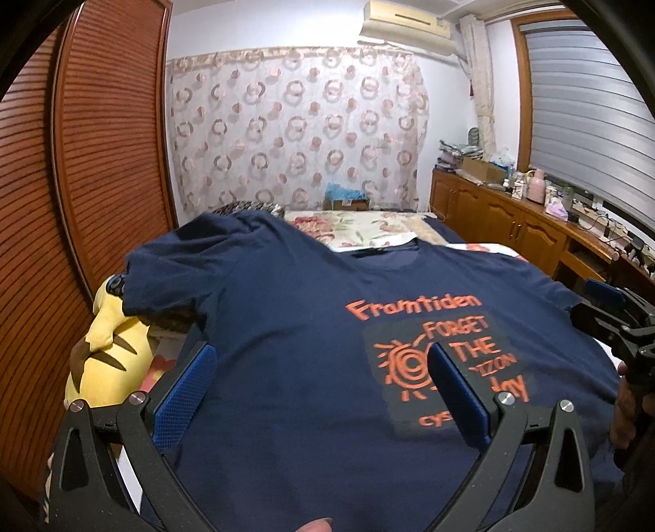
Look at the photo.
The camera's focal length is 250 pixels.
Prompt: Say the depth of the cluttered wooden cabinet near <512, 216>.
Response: 1.20 m

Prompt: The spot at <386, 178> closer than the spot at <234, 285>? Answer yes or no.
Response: No

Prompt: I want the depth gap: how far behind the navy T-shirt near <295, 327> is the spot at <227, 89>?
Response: 1.23 m

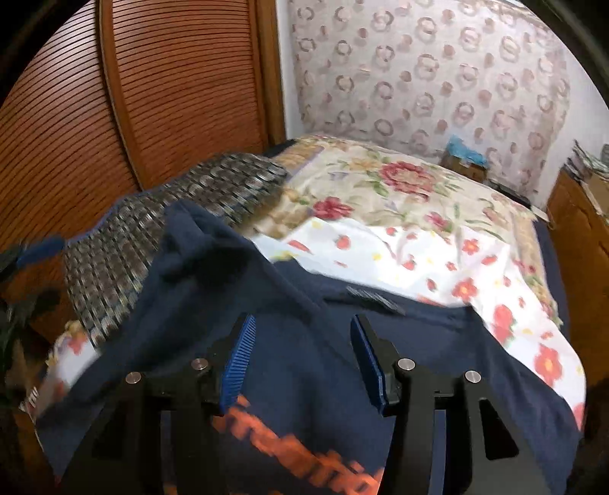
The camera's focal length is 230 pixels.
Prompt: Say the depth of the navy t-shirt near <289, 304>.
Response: 0.21 m

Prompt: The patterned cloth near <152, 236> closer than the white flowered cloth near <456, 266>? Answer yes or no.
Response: Yes

